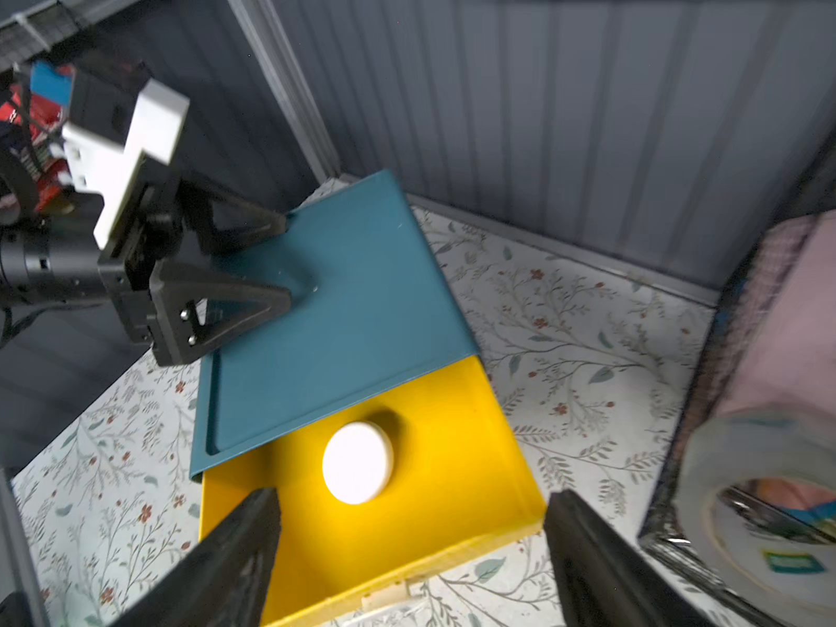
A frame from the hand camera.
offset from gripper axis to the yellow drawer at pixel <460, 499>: 2.7 cm right and 11.8 cm down.
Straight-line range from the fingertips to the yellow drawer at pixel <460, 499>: 15.0 cm.
